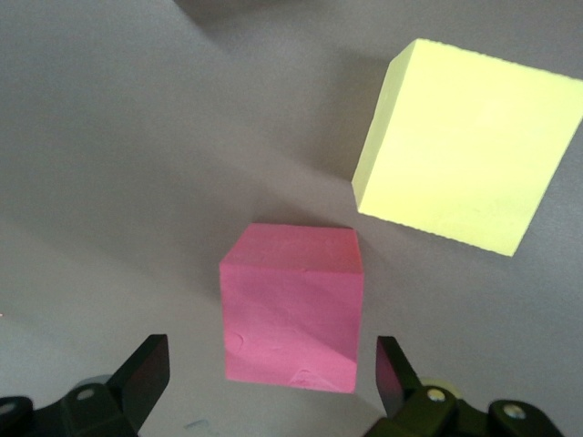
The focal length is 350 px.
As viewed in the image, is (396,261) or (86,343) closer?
(396,261)

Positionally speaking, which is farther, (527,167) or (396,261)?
(396,261)

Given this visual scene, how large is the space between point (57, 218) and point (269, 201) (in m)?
0.133

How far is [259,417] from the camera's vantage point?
24.2cm

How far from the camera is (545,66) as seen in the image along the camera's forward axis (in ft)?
0.536

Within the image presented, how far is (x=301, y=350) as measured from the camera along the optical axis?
15.2 cm

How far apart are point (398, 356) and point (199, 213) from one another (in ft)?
0.428

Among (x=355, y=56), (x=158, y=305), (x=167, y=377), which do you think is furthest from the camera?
(x=158, y=305)

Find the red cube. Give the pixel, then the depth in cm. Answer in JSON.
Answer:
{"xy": [291, 305], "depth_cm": 14.7}

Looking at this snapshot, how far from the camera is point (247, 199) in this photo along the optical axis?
0.198 m

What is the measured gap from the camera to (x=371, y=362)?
220 millimetres

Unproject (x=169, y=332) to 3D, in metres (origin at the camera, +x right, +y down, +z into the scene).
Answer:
(-0.081, 0.072, 0.230)

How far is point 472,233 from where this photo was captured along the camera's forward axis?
129mm

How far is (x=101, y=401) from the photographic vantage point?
0.101 meters

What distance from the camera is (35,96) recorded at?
0.639ft

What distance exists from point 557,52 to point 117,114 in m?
0.221

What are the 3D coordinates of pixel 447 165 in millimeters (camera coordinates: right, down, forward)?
(54, -20, 123)

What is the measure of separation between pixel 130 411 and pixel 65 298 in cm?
15.1
